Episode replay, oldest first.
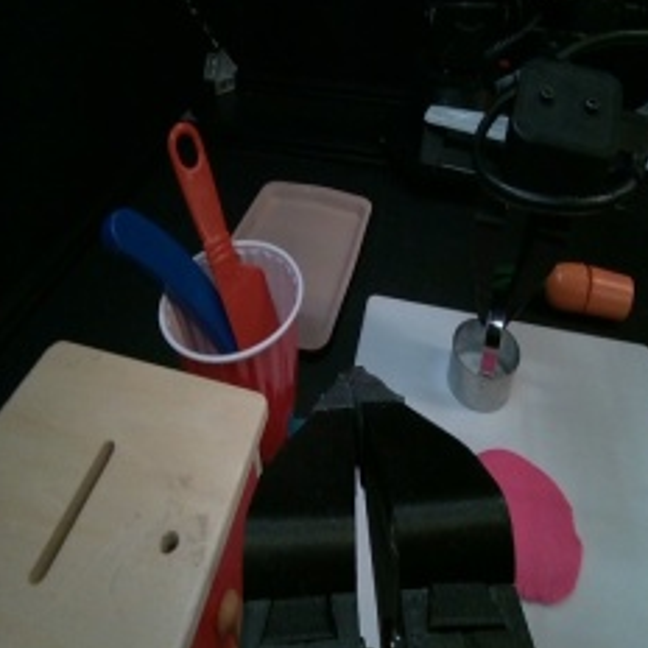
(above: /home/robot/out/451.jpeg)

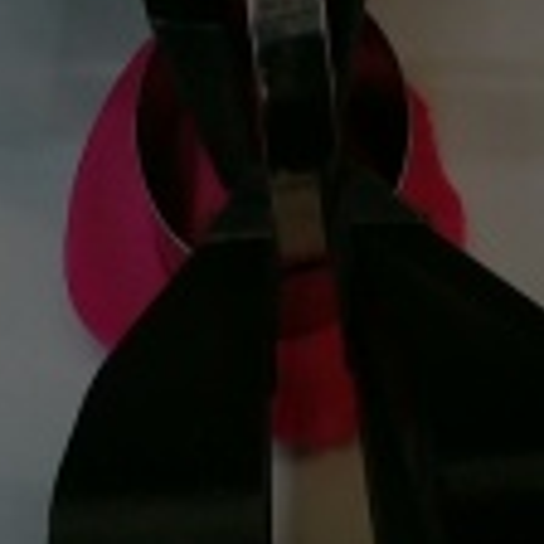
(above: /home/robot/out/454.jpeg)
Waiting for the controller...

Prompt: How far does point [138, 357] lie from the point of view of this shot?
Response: approximately 9.9 centimetres

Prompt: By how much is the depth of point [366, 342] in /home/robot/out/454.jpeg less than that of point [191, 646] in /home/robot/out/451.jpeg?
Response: 8.0 centimetres

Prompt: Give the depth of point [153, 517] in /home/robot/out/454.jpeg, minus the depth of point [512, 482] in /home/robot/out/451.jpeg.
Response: -25.0 centimetres

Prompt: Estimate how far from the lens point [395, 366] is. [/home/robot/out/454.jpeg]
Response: approximately 9.4 centimetres

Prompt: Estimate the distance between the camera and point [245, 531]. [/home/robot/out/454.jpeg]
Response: approximately 7.5 centimetres

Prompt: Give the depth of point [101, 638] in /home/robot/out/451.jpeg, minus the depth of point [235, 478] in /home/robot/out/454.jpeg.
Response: 10.2 centimetres

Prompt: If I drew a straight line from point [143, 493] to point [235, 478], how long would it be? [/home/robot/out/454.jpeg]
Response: approximately 0.9 centimetres

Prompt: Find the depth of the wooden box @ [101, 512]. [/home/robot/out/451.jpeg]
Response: approximately 21.1 centimetres

